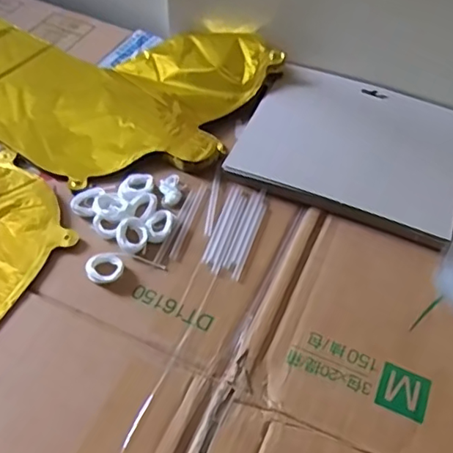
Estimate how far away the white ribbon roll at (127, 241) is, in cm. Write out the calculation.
Endpoints: (132, 216), (132, 254)
Physical span: about 2.9 cm
Span in the image = 254 - 216 = 38 px
Focal length: about 560 px
Distance from the camera = focal length * physical span / span in the image = 560 * 2.9 / 38 = 42.7 cm
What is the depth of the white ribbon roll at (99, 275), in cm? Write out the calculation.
Endpoints: (84, 267), (124, 267)
Physical span: about 3.0 cm
Span in the image = 124 - 84 = 40 px
Distance from the camera = focal length * physical span / span in the image = 560 * 3.0 / 40 = 42.0 cm
